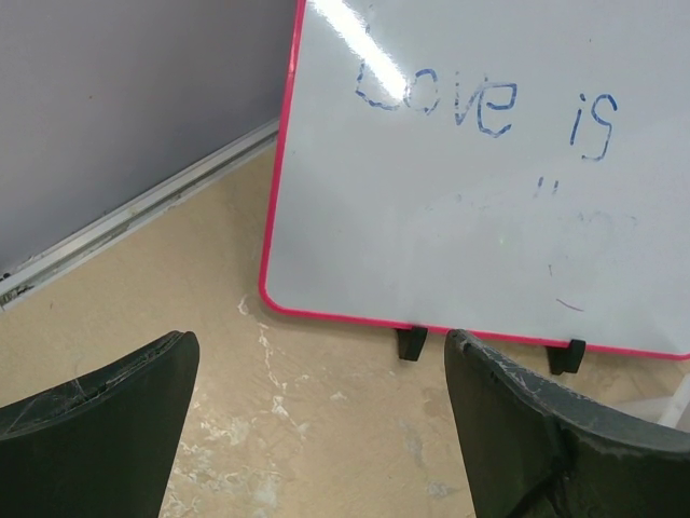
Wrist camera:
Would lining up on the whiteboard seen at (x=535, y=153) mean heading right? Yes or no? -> yes
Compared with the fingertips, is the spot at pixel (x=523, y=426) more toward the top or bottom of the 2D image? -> The spot at pixel (x=523, y=426) is closer to the bottom edge than the fingertips.
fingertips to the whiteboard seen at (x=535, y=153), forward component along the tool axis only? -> 21 centimeters along the approach axis.
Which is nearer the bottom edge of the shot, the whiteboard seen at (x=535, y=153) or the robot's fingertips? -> The robot's fingertips are nearer the bottom of the shot than the whiteboard seen at (x=535, y=153).
